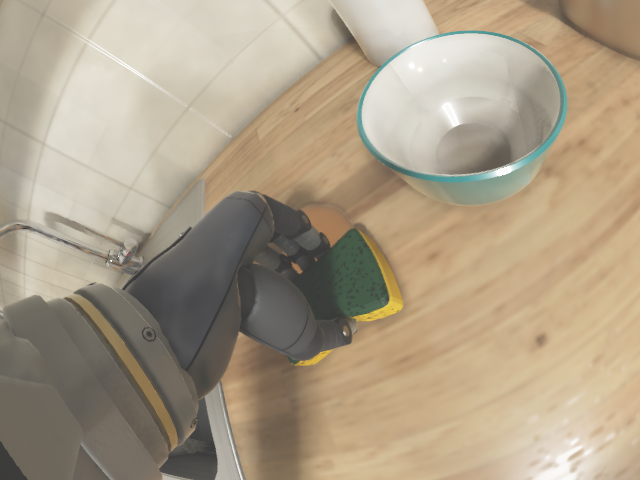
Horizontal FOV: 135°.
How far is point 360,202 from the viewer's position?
0.744ft

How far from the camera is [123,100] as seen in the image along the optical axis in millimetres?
298

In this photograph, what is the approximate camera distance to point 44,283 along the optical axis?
506 millimetres

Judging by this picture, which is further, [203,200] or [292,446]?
[203,200]

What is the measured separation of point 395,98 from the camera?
17.8 cm

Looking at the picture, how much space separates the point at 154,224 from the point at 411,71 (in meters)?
0.56

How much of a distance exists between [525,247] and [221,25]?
0.42 metres

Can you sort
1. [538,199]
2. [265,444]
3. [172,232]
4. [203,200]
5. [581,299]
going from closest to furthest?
[581,299] < [538,199] < [265,444] < [203,200] < [172,232]

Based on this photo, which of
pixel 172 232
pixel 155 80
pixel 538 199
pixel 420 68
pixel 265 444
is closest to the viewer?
pixel 538 199

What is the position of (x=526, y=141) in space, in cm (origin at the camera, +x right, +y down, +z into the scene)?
(14.1, -6.7, 13.9)

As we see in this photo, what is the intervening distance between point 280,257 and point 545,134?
8.04 inches

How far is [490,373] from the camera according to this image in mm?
126

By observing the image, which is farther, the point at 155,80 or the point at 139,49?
the point at 155,80

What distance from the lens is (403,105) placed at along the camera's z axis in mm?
184

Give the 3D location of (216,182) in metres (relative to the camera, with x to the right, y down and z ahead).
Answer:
(-0.164, -0.091, 0.403)

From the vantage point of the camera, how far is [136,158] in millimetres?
384

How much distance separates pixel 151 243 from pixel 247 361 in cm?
40.9

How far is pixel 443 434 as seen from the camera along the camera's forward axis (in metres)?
0.13

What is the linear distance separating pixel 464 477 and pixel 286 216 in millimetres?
203

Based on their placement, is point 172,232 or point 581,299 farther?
point 172,232

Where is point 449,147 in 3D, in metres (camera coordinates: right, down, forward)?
(0.100, -0.072, 0.185)

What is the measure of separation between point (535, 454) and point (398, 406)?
10.0 centimetres

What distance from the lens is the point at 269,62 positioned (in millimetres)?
340
